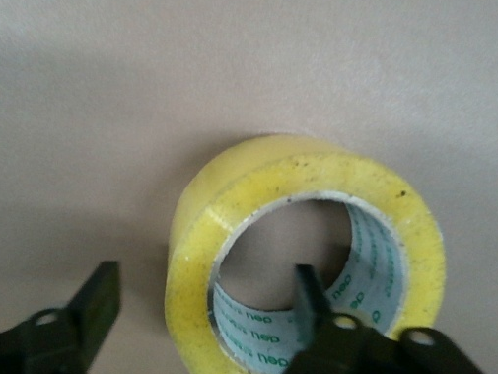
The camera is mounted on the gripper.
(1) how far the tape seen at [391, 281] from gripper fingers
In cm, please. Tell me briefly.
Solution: approx 7.7 cm
